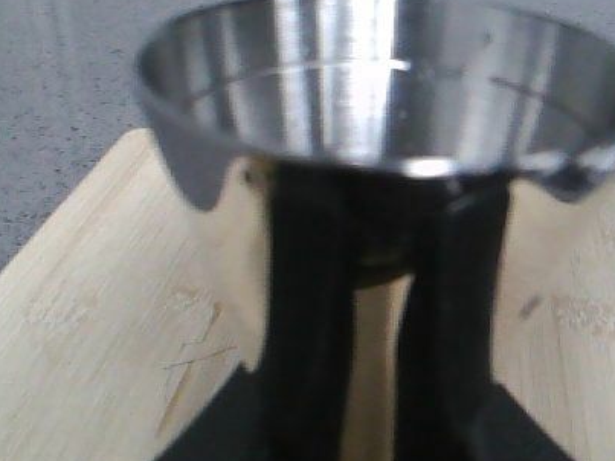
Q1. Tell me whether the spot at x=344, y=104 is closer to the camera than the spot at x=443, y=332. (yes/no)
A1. No.

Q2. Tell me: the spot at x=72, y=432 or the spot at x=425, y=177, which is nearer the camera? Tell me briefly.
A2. The spot at x=425, y=177.

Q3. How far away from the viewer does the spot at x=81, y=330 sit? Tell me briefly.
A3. I'd estimate 9.1 inches.

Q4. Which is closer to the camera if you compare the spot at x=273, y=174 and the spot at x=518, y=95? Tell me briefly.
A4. The spot at x=273, y=174 is nearer the lens.

